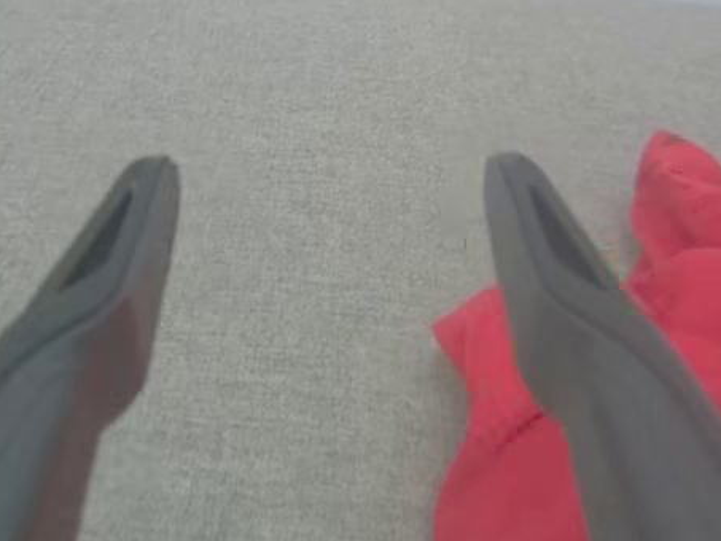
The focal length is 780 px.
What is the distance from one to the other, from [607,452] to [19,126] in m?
0.291

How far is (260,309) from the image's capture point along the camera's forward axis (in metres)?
0.256

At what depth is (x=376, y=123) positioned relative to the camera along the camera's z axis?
0.325 meters

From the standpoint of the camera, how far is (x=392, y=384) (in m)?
0.243

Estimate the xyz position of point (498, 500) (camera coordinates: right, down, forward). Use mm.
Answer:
(33, 54, 199)

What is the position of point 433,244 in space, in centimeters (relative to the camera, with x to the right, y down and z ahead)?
(2.6, -1.0, 28.1)

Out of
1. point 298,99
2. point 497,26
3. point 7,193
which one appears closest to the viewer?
point 7,193

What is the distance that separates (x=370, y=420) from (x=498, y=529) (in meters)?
0.051

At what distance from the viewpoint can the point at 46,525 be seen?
2.73 inches

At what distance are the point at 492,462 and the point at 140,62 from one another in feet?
0.786

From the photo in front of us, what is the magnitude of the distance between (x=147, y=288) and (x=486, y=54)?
31.9 centimetres

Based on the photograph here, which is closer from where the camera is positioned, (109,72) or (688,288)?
(688,288)

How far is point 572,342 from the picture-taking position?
81 millimetres

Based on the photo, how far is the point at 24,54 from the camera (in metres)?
0.344

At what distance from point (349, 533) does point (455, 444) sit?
0.127 feet

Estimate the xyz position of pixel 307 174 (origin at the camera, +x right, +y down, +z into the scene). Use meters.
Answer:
(-0.021, -0.037, 0.300)

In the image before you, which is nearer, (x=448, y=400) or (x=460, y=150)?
(x=448, y=400)

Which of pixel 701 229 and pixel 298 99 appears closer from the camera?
pixel 701 229

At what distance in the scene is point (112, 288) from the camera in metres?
0.082

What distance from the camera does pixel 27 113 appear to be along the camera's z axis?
313 millimetres

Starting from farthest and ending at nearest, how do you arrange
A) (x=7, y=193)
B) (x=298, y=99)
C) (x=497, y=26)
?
(x=497, y=26), (x=298, y=99), (x=7, y=193)

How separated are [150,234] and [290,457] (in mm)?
146

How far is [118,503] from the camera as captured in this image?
0.215m
